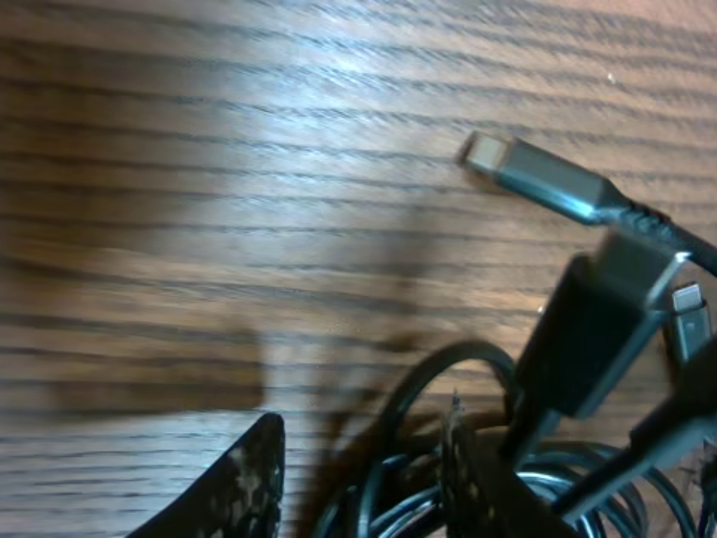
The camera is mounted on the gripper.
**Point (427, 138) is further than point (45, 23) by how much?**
2.7 cm

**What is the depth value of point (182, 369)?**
9.7 cm

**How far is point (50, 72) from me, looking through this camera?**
7.6 cm

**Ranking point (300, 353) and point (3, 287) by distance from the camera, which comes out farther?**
point (300, 353)

